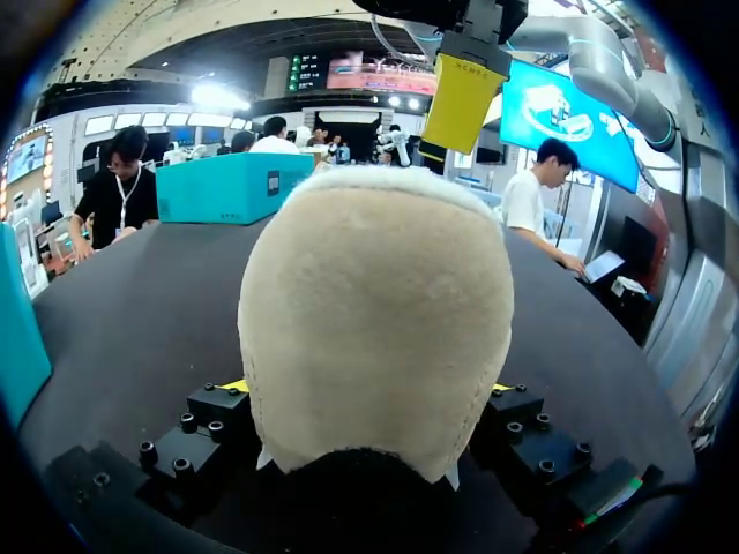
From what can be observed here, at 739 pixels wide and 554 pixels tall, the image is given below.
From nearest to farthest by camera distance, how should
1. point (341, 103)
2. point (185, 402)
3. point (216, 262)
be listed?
1. point (185, 402)
2. point (216, 262)
3. point (341, 103)

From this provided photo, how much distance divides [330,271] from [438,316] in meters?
0.023

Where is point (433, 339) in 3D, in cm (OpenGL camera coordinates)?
(1.4, -1.2, -4.8)

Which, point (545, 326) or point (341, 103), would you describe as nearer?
point (545, 326)

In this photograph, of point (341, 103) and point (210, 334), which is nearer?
point (210, 334)

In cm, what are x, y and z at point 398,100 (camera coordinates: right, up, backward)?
(71.7, 408.0, -435.8)

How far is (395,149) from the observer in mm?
3073

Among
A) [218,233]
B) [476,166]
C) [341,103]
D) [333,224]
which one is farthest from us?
[476,166]

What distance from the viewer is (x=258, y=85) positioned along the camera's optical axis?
406.2 centimetres

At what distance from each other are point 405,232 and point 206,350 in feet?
0.551

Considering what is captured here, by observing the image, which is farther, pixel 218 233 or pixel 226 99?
pixel 226 99

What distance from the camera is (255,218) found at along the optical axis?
1.427 feet

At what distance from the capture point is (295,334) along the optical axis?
49 mm

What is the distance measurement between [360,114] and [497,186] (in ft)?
10.805

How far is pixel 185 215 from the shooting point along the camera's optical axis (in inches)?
16.52

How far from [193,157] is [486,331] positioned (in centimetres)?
613.8

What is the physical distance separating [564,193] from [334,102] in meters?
4.845

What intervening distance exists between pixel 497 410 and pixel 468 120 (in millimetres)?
100

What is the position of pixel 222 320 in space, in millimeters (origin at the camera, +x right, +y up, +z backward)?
(-120, -32, -176)

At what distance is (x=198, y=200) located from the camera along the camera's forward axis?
400 millimetres

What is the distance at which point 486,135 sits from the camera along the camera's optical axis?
14.231ft

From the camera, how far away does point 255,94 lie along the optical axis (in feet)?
13.677

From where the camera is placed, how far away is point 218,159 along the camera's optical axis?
1.164 feet
